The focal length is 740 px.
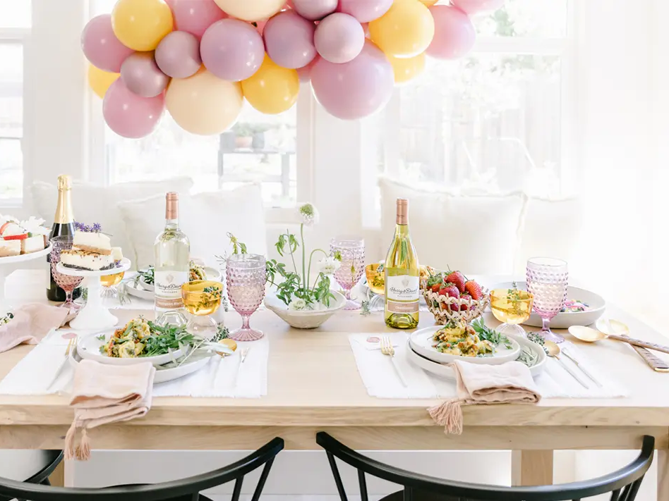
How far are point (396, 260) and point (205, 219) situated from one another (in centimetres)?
120

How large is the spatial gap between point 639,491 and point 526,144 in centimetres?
159

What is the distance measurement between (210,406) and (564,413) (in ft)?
1.81

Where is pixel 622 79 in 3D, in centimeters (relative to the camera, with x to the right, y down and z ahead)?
(120, -71, 315)

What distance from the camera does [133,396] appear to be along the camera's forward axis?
1118mm

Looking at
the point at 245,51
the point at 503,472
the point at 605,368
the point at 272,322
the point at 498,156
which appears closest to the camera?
the point at 605,368

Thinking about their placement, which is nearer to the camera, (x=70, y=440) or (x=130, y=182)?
(x=70, y=440)

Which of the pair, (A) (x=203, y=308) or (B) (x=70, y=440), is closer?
(B) (x=70, y=440)

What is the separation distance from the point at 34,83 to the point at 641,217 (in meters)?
2.59

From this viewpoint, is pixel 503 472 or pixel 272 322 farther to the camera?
pixel 503 472

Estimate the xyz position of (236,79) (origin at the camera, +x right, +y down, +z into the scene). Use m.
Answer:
(-0.30, -0.53, 2.29)

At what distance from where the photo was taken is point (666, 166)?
303cm

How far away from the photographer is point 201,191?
319 centimetres

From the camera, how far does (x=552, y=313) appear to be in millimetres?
1551

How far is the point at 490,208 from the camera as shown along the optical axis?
2.86 m

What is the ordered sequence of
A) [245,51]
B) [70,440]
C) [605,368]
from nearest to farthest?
[70,440]
[605,368]
[245,51]

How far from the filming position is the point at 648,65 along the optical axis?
315 centimetres

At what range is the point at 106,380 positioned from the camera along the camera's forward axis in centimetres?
115

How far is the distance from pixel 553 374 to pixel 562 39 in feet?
7.54

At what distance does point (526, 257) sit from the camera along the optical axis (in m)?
2.95

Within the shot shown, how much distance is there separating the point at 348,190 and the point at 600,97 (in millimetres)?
1120

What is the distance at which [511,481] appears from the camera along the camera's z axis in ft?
7.71

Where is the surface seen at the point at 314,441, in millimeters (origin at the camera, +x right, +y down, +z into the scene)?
(-33, 312, 1215)
